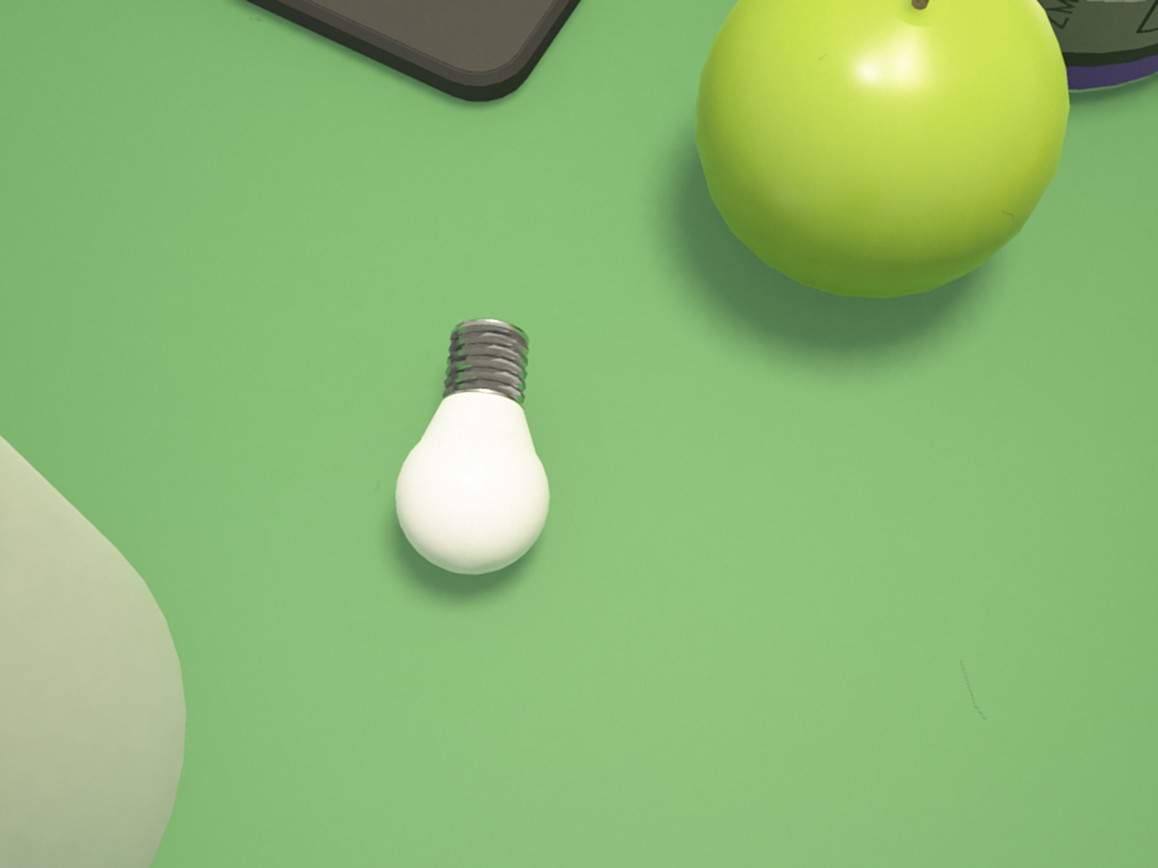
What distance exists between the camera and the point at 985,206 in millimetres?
201

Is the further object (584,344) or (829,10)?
(584,344)

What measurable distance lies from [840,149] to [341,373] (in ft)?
0.32

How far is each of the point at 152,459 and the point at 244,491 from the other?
0.02 metres

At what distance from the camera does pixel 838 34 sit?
19.6 cm

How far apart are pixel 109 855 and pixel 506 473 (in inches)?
3.10

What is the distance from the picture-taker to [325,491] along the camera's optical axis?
0.23 meters

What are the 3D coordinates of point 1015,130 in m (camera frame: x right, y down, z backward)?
(0.067, -0.046, -0.197)

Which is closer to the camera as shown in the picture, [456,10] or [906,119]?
[906,119]

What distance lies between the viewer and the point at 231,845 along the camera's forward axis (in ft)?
0.66

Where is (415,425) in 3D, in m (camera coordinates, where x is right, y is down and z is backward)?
(-0.029, -0.001, -0.230)

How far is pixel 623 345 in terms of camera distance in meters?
0.24

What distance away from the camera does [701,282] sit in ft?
0.79

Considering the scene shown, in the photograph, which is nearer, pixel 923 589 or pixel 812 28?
pixel 812 28

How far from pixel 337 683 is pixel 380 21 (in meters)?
0.13

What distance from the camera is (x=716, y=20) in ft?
0.87

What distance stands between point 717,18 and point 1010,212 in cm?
8.8

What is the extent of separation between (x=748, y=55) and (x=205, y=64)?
116mm

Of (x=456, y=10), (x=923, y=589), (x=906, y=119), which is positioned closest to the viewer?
(x=906, y=119)

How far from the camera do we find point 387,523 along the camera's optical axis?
8.77 inches

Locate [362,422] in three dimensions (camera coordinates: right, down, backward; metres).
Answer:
(-0.038, -0.002, -0.230)

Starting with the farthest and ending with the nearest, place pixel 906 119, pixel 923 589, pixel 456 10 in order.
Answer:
pixel 456 10 > pixel 923 589 > pixel 906 119

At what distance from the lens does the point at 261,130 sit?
0.831ft
